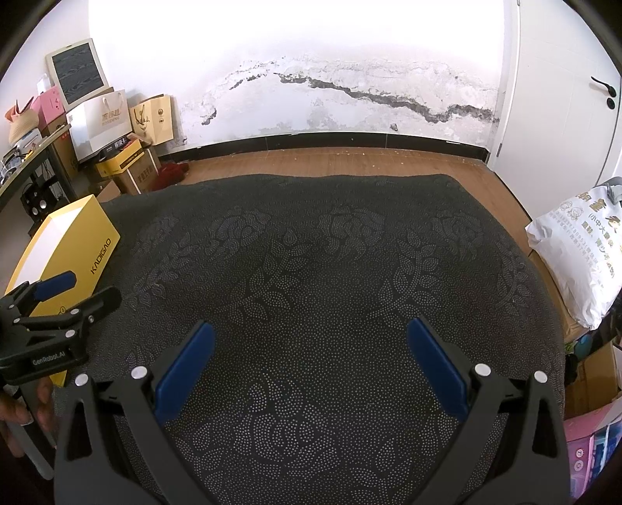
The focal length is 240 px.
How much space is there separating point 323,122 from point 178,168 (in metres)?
1.002

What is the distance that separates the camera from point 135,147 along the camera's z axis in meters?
1.047

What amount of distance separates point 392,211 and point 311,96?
1265 mm

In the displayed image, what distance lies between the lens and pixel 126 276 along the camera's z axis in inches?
11.21

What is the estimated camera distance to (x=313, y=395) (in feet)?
0.598

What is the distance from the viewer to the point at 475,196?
108.0cm

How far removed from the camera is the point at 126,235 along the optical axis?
35.0 centimetres

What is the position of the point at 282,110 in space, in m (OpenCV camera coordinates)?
(-0.191, -0.900, 1.292)

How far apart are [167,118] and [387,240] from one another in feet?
5.426

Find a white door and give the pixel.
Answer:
(563, 77)

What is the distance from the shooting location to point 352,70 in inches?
42.10

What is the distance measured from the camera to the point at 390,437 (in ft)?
0.489

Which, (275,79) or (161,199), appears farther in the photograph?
(275,79)

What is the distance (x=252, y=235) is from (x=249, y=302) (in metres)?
0.105

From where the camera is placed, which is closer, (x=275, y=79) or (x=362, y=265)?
(x=362, y=265)

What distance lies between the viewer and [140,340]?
216 millimetres

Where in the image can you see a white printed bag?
(583, 252)

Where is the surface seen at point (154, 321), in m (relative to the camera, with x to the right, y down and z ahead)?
(-0.193, 0.082, 0.235)

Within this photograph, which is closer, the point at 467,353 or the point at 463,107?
the point at 467,353
